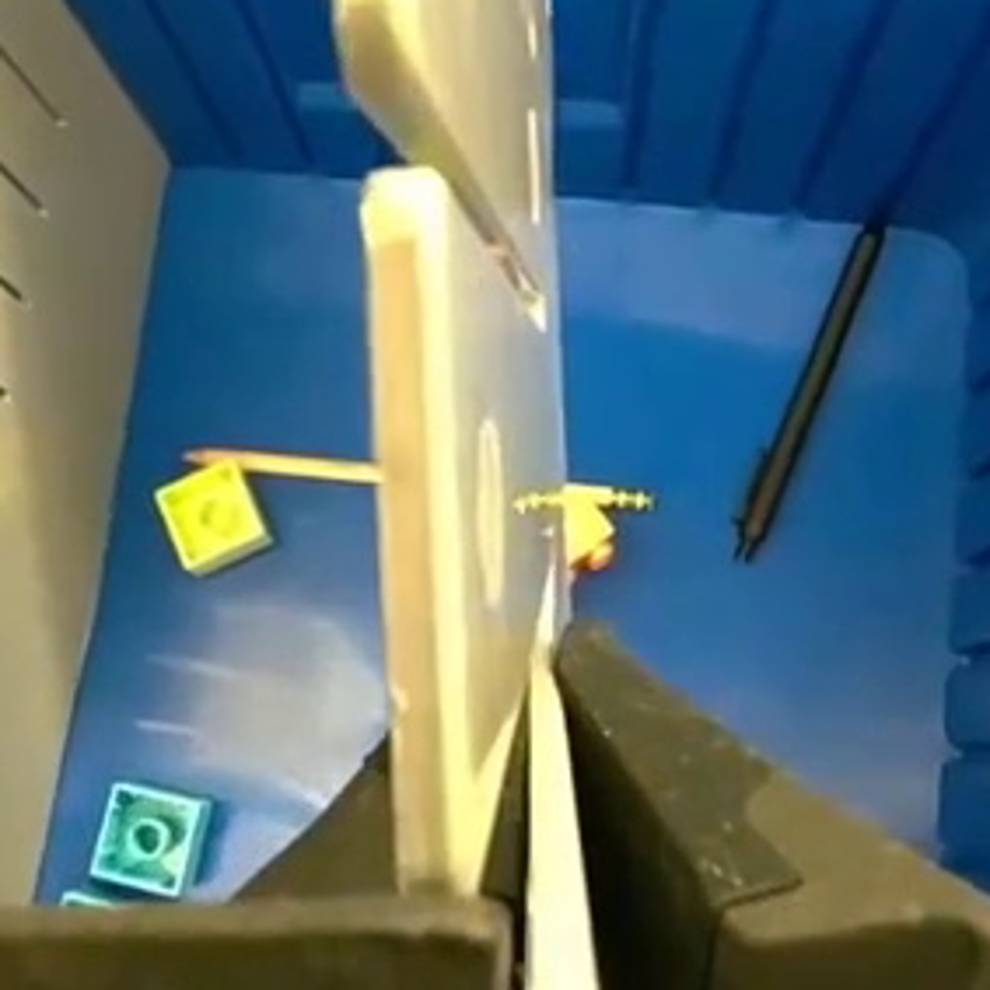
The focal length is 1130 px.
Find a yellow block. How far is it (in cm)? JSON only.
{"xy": [215, 522], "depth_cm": 29.5}
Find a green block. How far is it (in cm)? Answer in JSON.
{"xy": [152, 820], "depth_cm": 27.4}
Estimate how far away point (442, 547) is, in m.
0.056
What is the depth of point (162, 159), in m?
0.324
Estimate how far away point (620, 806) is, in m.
0.075
